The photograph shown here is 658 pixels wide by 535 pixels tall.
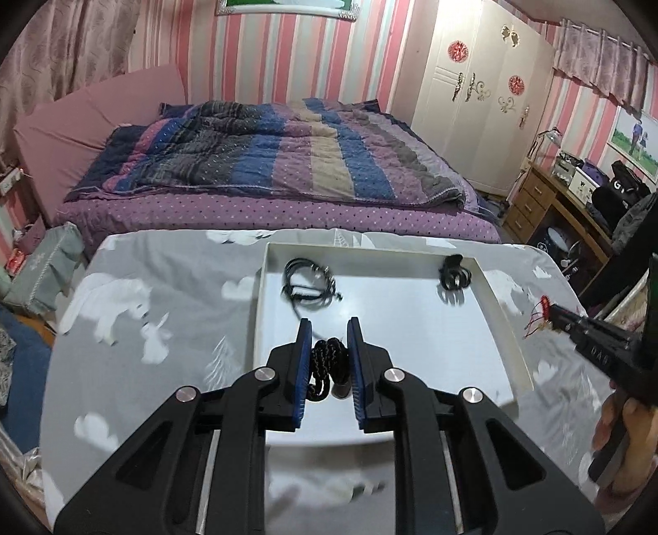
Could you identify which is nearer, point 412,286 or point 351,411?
point 351,411

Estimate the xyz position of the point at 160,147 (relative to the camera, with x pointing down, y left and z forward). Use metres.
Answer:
(-0.631, 0.889, 1.038)

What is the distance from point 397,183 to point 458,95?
160.9 centimetres

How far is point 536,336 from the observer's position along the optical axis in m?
0.321

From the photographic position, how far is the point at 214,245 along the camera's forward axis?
0.348 metres

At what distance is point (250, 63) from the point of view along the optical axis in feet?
6.044

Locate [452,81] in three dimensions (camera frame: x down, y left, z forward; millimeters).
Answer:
(-1616, -1083, 1607)

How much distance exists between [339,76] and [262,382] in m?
2.784

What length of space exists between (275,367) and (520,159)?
10.801 ft

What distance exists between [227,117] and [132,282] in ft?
4.663

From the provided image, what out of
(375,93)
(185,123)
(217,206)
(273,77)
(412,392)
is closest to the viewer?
(412,392)

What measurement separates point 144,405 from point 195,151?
122.9 centimetres

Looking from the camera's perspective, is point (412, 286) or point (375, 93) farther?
point (375, 93)

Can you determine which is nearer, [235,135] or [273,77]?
[235,135]

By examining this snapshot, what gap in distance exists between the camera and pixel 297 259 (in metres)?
0.340

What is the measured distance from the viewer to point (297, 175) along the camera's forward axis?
0.975m

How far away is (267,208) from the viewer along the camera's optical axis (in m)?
0.898

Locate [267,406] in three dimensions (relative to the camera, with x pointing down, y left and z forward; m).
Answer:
(0.040, 0.018, 0.065)

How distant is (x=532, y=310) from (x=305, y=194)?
0.824m

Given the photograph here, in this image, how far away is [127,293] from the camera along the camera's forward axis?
0.266 m

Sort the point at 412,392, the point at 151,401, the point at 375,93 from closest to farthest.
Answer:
the point at 412,392, the point at 151,401, the point at 375,93

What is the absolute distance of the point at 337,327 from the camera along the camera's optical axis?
0.967ft

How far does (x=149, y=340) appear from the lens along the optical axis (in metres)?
0.234
